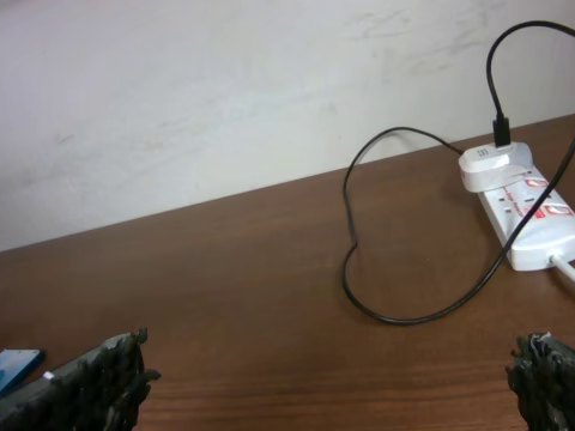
[INFO] the plug @ (494,165) width across: 1.8 in
[INFO] length (the plug @ (494,165)): 2.7 in
[INFO] the plug @ (494,165) distance from lens: 15.2 in
